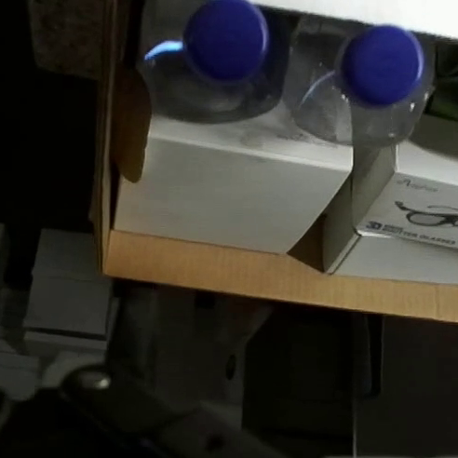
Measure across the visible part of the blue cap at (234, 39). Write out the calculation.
Real size ≈ 3.1 cm
Edges: (183, 39), (268, 39)
Size in pixels = 268 - 183 = 85 px
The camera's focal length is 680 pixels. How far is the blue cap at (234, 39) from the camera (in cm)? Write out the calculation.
Distance = focal length * real size / size in pixels = 680 * 3.1 / 85 = 24.8 cm
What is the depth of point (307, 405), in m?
2.270
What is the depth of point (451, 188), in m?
0.442
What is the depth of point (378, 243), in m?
0.517
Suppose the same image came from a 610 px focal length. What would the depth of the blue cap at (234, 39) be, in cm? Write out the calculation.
Distance = focal length * real size / size in pixels = 610 * 3.1 / 85 = 22.2 cm
